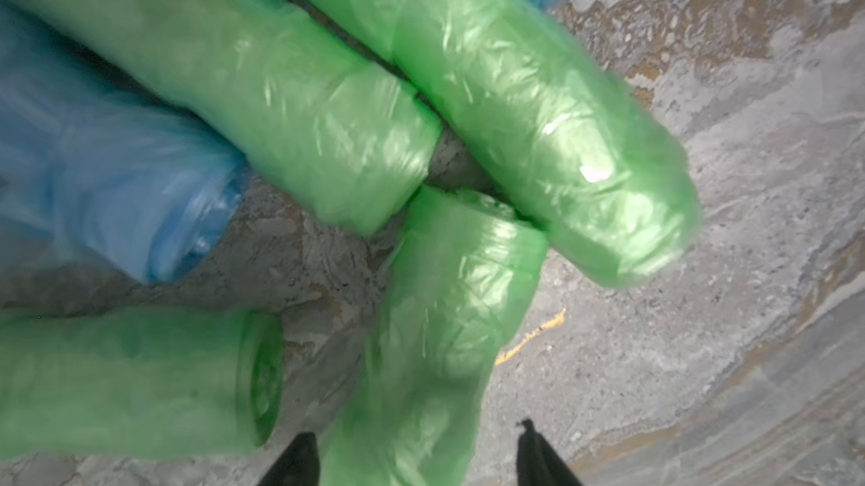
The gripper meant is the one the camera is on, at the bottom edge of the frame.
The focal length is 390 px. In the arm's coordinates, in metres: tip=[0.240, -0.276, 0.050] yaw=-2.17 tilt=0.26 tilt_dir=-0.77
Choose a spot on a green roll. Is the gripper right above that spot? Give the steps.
Green roll: at (140, 381)
Spot straight below the gripper: (420, 435)
Offset right in the picture ≈ -0.071 m
Offset up in the picture ≈ 0.015 m
Picture right, in the arm's axes = (cos(yaw), sin(yaw)) = (cos(-2.17), sin(-2.17)) = (-0.564, -0.826)
Picture up, in the arm's axes = (-sin(yaw), cos(yaw)) = (0.826, -0.564)
Move = offset right · picture right + offset up · picture up = -0.071 · (-0.564, -0.826) + 0.015 · (0.826, -0.564) = (0.052, 0.050) m
New position = tip + move = (0.240, -0.276) + (0.052, 0.050) = (0.292, -0.226) m
Distance to move = √(0.052² + 0.050²) = 0.072 m
Lined up (within 0.02 m)? 0.072 ≥ 0.02, so no
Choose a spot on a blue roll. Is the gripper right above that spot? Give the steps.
Blue roll: at (121, 180)
Spot straight below the gripper: (420, 435)
Offset right in the picture ≈ -0.064 m
Offset up in the picture ≈ 0.063 m
Picture right, in the arm's axes = (cos(yaw), sin(yaw)) = (cos(-2.17), sin(-2.17)) = (-0.564, -0.826)
Picture up, in the arm's axes = (-sin(yaw), cos(yaw)) = (0.826, -0.564)
Move = offset right · picture right + offset up · picture up = -0.064 · (-0.564, -0.826) + 0.063 · (0.826, -0.564) = (0.088, 0.017) m
New position = tip + move = (0.240, -0.276) + (0.088, 0.017) = (0.328, -0.259) m
Distance to move = √(0.088² + 0.017²) = 0.090 m
Lined up (within 0.02 m)? 0.090 ≥ 0.02, so no
